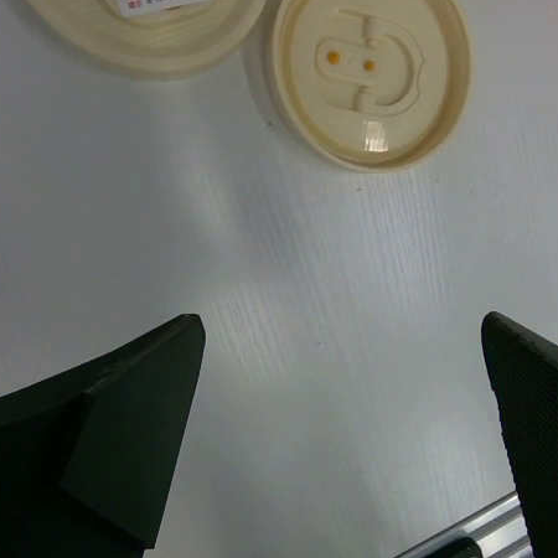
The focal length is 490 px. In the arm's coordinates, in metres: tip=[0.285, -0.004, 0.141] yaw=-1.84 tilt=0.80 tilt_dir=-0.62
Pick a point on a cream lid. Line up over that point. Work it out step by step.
Cream lid: at (370, 65)
Where the gripper would land: (265, 271)
Error right in the picture: about 0.059 m
Error up in the picture: about 0.112 m
Picture right, in the arm's axes = (cos(yaw), sin(yaw)) = (cos(-1.84), sin(-1.84)) = (-0.266, -0.964)
Picture up, in the arm's axes = (-sin(yaw), cos(yaw)) = (0.964, -0.266)
Move = error right * picture right + error up * picture up = 0.059 * (-0.266, -0.964) + 0.112 * (0.964, -0.266) = (0.092, -0.087) m
Target = tip + move = (0.285, -0.004) + (0.092, -0.087) = (0.377, -0.091) m
Distance to move = sqrt(0.092^2 + (-0.087)^2) = 0.127 m
Lined up before moving (within 0.02 m)? 0.127 >= 0.02, so no
